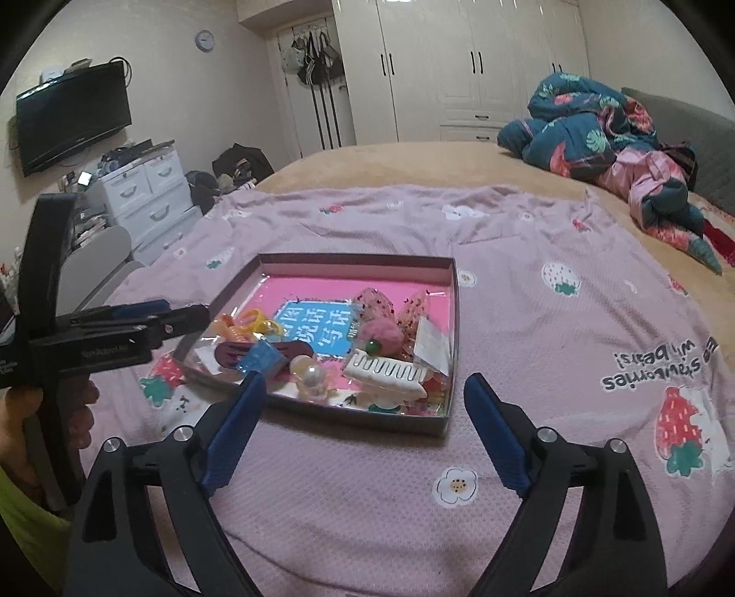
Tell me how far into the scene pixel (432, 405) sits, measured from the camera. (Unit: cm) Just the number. 23.8
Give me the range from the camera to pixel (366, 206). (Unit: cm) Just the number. 60.4
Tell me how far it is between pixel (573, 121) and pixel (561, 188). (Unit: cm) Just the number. 40.0
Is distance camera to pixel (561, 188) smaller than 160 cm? Yes.
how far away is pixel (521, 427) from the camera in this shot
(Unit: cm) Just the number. 7.5
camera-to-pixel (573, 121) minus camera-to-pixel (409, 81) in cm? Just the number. -121.6
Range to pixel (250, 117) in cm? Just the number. 223.9
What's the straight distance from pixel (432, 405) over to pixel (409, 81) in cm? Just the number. 267.1
